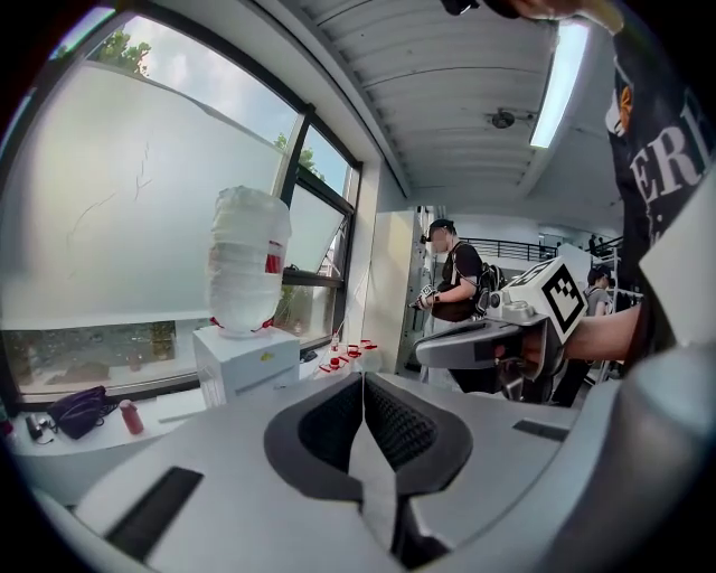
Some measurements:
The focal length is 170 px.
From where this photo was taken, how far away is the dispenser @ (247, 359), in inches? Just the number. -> 16.1
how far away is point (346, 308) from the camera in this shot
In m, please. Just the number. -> 1.935
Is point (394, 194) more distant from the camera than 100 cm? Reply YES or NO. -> YES
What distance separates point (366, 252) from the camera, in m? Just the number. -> 1.838
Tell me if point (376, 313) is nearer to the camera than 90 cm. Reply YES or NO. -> NO
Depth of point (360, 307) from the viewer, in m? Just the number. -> 1.842
